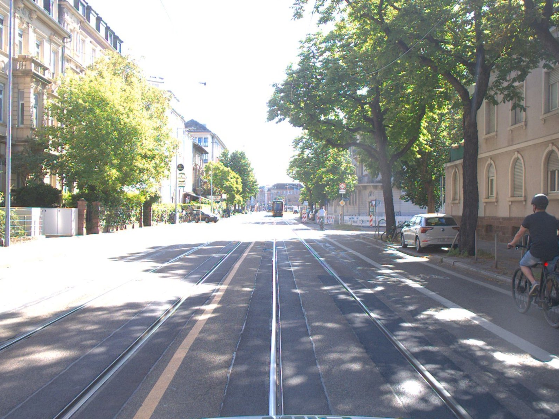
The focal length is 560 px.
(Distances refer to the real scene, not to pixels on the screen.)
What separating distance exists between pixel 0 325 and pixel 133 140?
86.2 feet

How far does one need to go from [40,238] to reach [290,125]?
1522 cm

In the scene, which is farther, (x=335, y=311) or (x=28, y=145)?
(x=28, y=145)

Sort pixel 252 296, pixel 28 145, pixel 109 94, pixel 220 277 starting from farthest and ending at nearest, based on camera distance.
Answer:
pixel 28 145 → pixel 109 94 → pixel 220 277 → pixel 252 296

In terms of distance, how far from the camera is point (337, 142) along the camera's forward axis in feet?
110

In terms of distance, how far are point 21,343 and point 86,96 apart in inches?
1130

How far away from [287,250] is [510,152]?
37.7 ft

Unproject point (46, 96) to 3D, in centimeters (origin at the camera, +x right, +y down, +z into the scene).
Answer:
(-1473, -682, 3559)

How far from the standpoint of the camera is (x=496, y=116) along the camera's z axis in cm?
2676

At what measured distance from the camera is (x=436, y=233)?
2171 centimetres

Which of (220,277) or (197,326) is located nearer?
(197,326)

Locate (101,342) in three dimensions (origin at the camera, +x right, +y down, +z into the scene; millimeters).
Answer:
(-2049, 1462, 6510)

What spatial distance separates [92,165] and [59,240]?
7.46m

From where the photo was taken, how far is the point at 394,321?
8.07m

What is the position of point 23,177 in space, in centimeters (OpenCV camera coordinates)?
(-1598, -188, 3507)

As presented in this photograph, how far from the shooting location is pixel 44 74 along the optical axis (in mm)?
35273

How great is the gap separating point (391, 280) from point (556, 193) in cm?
519

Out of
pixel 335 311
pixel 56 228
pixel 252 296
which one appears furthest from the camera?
pixel 56 228

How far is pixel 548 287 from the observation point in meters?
7.91

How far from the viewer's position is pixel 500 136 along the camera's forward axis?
26.3 m

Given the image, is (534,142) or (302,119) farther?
(302,119)

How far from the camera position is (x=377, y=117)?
3005cm

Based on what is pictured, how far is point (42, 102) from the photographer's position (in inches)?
1388
